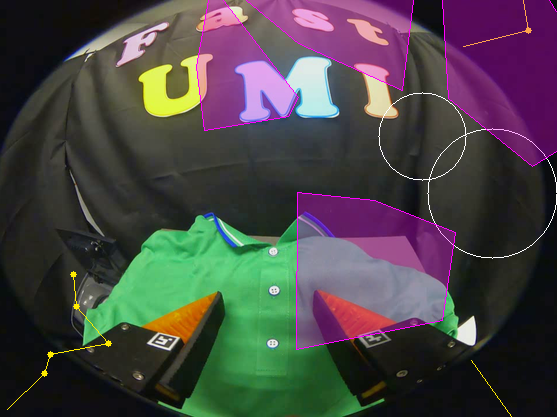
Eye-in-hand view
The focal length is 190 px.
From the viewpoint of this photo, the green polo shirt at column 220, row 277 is 165 millimetres away.
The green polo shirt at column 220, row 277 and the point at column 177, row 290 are 50 millimetres apart.
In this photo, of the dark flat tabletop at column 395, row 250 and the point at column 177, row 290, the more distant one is the dark flat tabletop at column 395, row 250.
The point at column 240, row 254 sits 188 millimetres from the camera.
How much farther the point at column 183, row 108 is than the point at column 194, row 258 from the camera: 379 millimetres.
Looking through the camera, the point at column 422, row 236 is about 646 millimetres away.
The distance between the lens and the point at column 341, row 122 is 589 millimetres.
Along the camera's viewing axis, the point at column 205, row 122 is 613 millimetres out.
